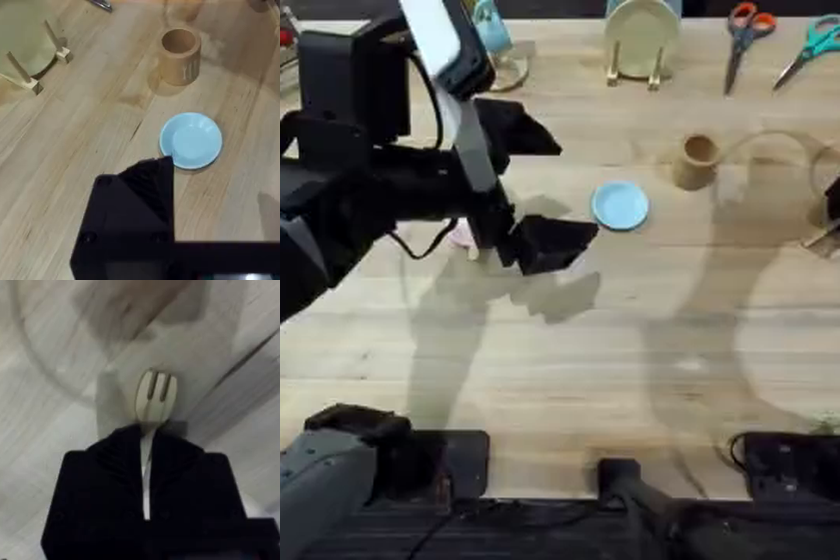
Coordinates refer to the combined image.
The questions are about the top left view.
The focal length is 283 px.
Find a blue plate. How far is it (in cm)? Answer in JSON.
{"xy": [192, 140], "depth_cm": 36.3}
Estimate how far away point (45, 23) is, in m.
0.379
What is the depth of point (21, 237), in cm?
31.9
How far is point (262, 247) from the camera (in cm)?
9.6
